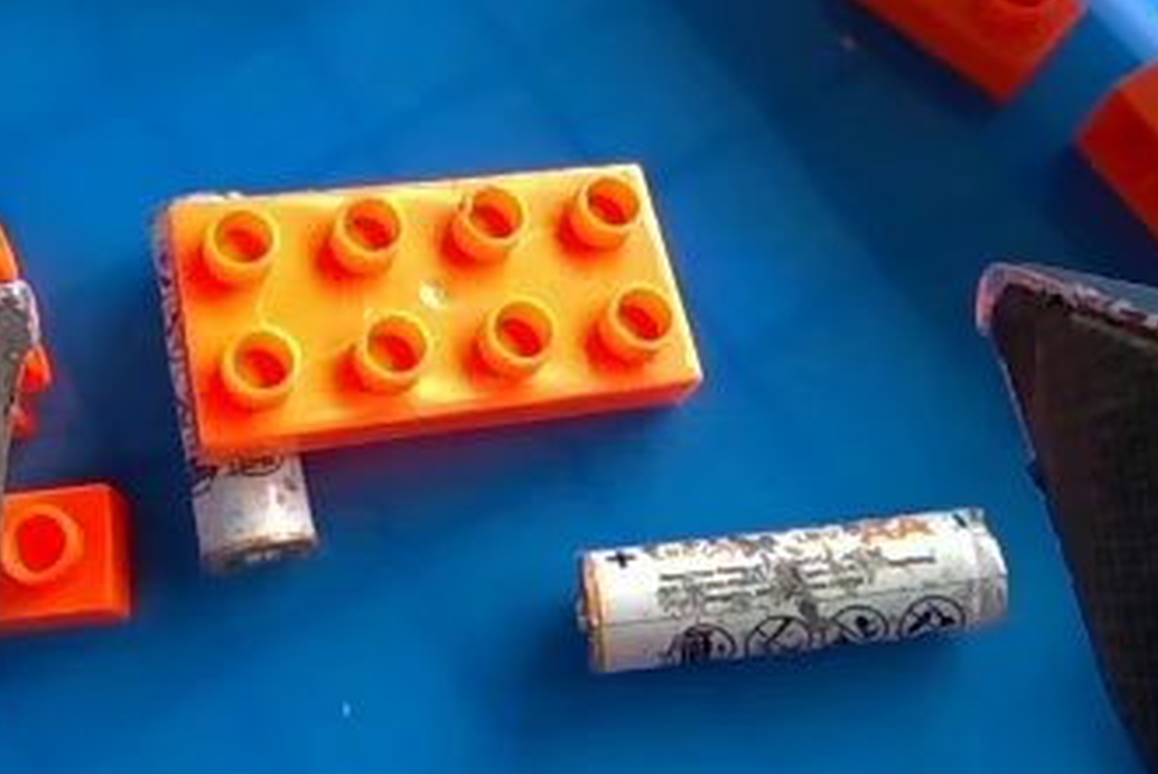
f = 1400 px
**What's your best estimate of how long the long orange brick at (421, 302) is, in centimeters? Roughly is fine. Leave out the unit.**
6

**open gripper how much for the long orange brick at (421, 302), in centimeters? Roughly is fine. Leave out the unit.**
3

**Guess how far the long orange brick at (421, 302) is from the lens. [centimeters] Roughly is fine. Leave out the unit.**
17

